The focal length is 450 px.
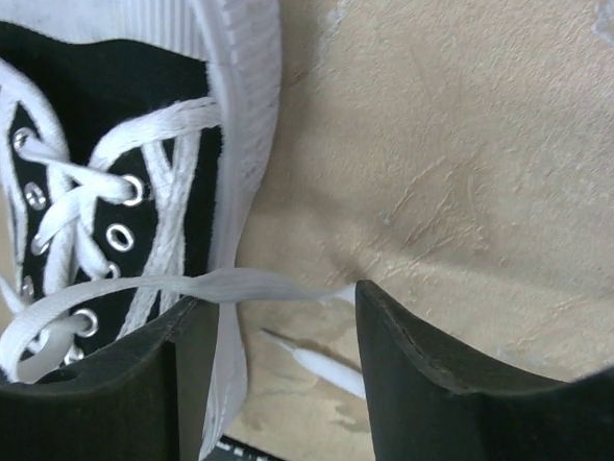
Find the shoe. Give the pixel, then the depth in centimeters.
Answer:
(106, 120), 11.5 centimeters

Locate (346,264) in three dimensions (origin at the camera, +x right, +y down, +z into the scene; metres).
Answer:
(0.015, 0.013, 0.172)

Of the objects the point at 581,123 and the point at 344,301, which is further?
the point at 344,301

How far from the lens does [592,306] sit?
0.150 m

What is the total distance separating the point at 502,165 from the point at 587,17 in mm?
41

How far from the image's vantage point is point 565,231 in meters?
0.140

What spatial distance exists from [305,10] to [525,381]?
11.0cm

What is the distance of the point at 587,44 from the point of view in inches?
4.49

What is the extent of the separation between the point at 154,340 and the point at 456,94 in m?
0.102

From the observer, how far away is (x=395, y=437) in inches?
3.77

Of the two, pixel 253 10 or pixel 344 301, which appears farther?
pixel 344 301

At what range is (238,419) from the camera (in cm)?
25.4

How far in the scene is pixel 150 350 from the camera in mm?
86

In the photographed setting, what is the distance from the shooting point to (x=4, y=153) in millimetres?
130

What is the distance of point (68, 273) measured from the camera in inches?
5.21

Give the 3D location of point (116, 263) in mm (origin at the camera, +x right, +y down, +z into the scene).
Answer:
(-55, 9, 128)

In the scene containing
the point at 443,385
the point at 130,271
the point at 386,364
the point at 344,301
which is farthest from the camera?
the point at 344,301
